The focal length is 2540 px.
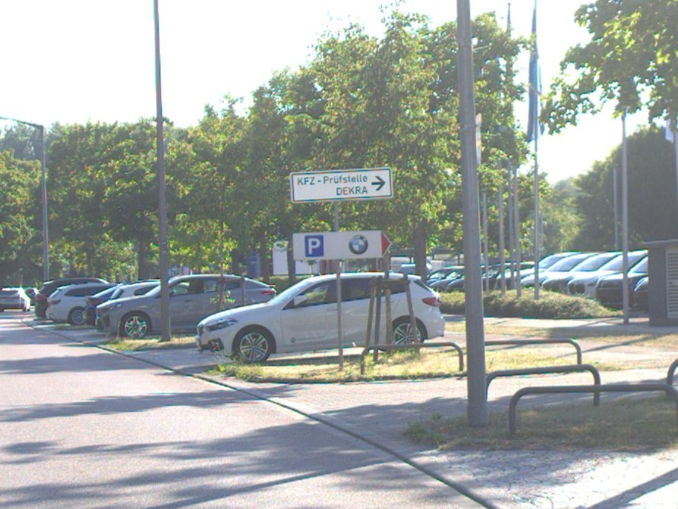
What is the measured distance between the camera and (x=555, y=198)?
67.4 meters

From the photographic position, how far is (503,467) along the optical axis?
19.7 m

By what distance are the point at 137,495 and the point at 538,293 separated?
171 feet

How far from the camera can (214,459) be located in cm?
2092

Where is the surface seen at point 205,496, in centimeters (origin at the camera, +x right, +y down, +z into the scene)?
(-91, 165, 1742)

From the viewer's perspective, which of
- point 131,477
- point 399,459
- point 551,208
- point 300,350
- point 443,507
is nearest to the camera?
point 443,507

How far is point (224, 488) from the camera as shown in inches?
715

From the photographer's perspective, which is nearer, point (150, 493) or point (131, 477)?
point (150, 493)

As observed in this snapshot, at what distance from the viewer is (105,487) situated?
1820cm

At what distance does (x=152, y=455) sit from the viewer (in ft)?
70.8

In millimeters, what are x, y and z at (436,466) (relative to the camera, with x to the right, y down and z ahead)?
(775, 1672, 20231)

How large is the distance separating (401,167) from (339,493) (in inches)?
795

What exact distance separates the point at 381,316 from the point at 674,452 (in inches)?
940

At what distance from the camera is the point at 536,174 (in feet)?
227

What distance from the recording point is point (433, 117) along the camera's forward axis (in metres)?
38.7

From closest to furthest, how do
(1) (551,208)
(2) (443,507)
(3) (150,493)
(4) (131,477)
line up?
(2) (443,507)
(3) (150,493)
(4) (131,477)
(1) (551,208)

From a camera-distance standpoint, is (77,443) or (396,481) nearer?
(396,481)

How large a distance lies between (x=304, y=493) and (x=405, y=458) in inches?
154

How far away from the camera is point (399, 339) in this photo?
39.3 metres

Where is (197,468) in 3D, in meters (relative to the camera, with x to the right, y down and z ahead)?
(-1.11, 1.68, 20.01)

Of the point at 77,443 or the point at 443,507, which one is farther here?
the point at 77,443

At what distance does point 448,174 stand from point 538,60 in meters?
22.9

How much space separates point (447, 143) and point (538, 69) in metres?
22.7
